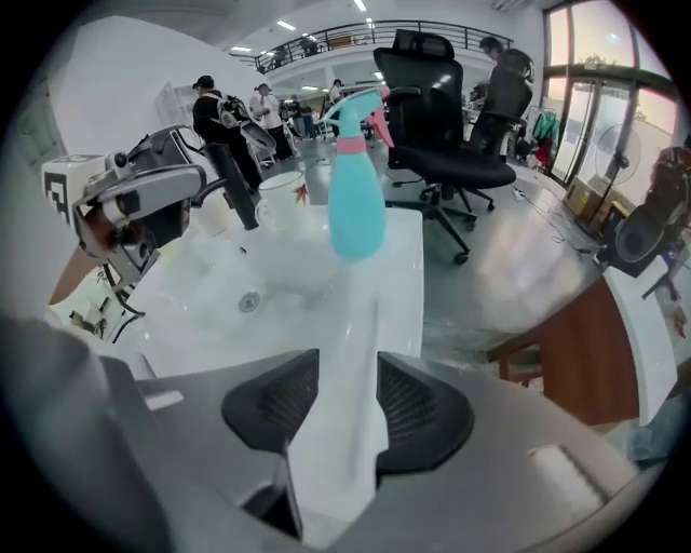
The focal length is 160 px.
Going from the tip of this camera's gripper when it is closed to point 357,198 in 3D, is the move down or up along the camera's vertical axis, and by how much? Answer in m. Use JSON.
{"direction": "up", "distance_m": 0.137}

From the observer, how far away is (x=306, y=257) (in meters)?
0.276

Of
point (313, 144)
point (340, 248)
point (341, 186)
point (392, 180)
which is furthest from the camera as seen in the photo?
point (313, 144)

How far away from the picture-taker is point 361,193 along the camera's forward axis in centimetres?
17.1

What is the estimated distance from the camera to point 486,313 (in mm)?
604

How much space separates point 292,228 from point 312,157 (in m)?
3.130

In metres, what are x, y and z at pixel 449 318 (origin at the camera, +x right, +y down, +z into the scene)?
(0.433, 0.197, 0.626)

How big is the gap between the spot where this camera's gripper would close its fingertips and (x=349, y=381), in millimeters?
55

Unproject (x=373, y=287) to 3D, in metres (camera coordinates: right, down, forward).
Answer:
(0.028, 0.018, 0.193)

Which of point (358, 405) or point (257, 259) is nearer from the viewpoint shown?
point (358, 405)

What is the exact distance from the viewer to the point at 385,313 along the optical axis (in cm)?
16.9

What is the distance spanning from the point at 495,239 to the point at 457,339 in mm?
730

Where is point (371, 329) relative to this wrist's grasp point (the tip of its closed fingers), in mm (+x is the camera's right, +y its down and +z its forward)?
(30, 6, 54)

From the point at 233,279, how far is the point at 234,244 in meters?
0.105

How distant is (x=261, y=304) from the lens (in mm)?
334

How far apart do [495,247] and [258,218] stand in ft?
3.943

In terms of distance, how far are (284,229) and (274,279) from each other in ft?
0.434

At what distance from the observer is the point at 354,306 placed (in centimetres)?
18.2

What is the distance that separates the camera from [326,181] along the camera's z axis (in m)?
1.643

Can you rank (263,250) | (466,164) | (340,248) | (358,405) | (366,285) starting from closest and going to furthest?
1. (358,405)
2. (366,285)
3. (340,248)
4. (263,250)
5. (466,164)

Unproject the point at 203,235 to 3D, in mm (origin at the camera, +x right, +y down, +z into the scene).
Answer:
(-367, -92, 324)

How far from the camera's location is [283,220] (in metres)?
0.246

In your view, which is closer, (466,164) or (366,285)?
(366,285)

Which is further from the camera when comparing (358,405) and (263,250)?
(263,250)

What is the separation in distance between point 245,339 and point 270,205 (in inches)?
10.58

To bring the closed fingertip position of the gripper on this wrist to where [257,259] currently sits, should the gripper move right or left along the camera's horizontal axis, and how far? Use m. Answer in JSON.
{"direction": "left", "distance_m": 0.192}

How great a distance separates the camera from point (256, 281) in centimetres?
36.0
